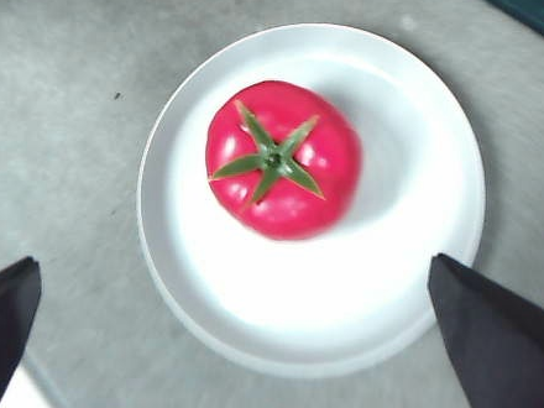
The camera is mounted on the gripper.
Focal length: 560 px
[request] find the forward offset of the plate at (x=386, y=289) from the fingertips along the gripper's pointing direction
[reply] 0.13 m
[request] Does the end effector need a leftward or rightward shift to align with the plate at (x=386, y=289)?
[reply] Right
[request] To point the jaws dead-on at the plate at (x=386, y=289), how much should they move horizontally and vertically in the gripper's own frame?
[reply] 0.08 m right and 0.10 m down
